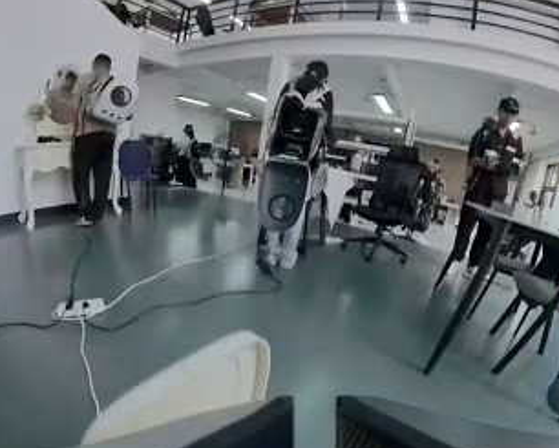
the spot at pixel (395, 183) minus the spot at pixel (384, 366) depth: 5.8 ft.
farthest of the spot at pixel (291, 278) and the spot at pixel (116, 308): The spot at pixel (291, 278).
depth reading for the spot at pixel (216, 234): 8.6 ft.
range to the spot at pixel (410, 26): 9.7 ft.
